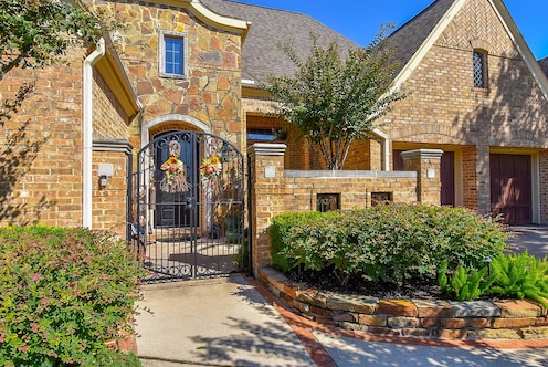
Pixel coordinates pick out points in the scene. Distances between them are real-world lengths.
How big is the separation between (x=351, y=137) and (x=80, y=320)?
7.05 m

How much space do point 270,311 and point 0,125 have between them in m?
4.70

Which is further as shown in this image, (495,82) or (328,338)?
(495,82)

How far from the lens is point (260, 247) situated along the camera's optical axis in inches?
233

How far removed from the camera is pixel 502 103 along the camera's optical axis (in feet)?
39.9

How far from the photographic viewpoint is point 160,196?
9347 mm

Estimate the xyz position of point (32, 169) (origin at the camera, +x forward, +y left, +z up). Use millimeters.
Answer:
(5410, 3631, 207)

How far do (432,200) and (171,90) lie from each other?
6.93 metres

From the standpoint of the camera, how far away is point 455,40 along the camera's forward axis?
457 inches

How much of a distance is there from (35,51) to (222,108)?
241 inches

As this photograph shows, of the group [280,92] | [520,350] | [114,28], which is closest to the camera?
[520,350]

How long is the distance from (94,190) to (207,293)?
7.71ft

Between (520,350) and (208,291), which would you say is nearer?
(520,350)

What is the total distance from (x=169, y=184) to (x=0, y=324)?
4.93 metres

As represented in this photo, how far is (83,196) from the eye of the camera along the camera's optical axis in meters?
5.60

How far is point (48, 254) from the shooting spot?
273cm

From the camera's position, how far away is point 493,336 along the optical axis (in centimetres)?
384

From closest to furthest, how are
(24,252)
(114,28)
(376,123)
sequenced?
(24,252) → (114,28) → (376,123)

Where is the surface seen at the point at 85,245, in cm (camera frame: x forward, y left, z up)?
(312, 164, -54)

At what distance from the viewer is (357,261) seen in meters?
4.21

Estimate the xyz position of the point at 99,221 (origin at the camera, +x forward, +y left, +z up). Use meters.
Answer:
(5.54, 2.69, -0.59)

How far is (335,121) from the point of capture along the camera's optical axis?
7.85m

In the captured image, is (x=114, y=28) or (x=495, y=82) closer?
(x=114, y=28)
